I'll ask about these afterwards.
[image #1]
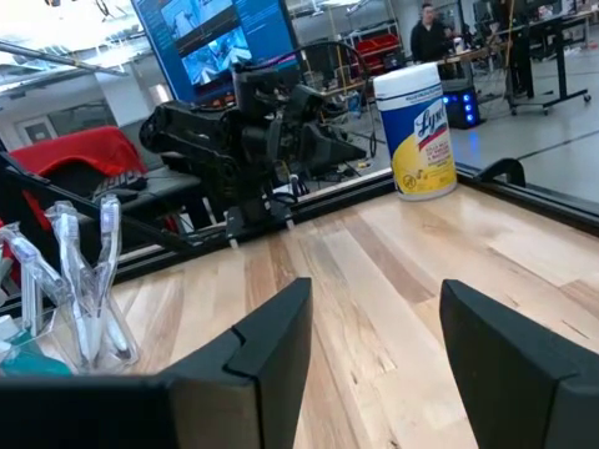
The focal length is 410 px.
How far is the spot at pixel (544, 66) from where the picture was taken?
523.3cm.

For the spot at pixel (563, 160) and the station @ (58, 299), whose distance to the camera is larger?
The spot at pixel (563, 160).

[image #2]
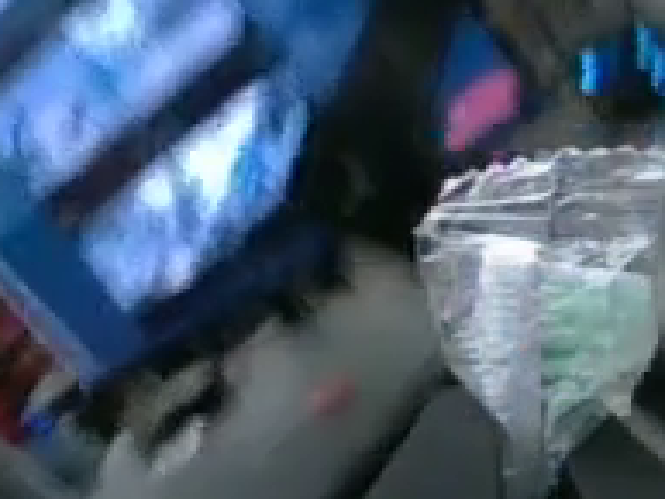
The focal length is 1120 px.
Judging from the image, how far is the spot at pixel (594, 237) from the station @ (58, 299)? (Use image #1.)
61.1cm.

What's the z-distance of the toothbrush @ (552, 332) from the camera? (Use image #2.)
9.7cm.

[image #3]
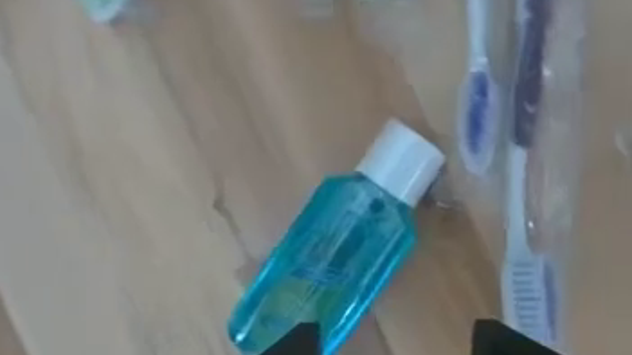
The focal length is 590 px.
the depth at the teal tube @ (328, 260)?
18.7cm.

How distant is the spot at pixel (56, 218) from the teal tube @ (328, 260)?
11.0cm.

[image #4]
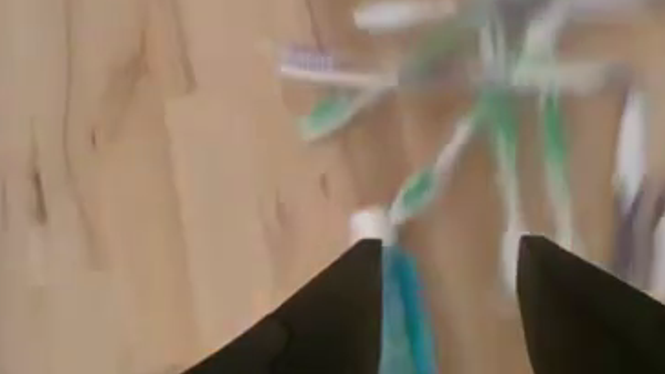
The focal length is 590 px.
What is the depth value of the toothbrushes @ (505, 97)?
31.8cm.

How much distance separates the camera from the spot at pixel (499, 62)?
32.4cm.

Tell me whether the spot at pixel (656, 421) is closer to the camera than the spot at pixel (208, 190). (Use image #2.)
Yep.

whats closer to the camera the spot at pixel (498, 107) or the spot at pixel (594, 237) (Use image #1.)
The spot at pixel (594, 237).

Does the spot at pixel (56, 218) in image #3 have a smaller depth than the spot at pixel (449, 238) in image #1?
Yep.

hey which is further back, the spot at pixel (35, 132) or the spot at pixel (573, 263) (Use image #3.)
The spot at pixel (35, 132).

